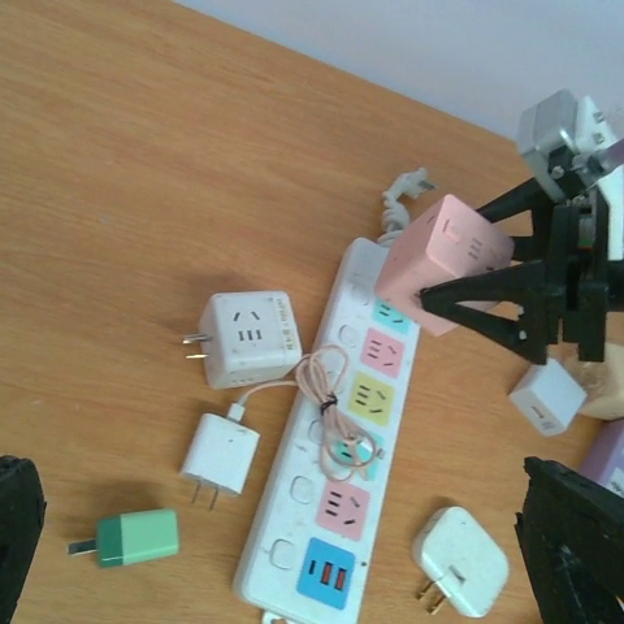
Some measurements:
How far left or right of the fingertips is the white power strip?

1.7 cm to the right.

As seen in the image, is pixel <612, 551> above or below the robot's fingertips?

Below.

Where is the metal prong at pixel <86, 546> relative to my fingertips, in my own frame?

10.9 cm to the left, 17.5 cm down, 12.6 cm forward.

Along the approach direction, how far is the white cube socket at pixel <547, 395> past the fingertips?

30.1 cm.

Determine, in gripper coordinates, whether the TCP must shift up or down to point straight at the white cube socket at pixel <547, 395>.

Down.

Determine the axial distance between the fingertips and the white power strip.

14.7 cm.

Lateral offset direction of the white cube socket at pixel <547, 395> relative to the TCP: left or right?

Right.

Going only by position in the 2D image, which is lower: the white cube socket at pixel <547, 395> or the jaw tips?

The jaw tips.

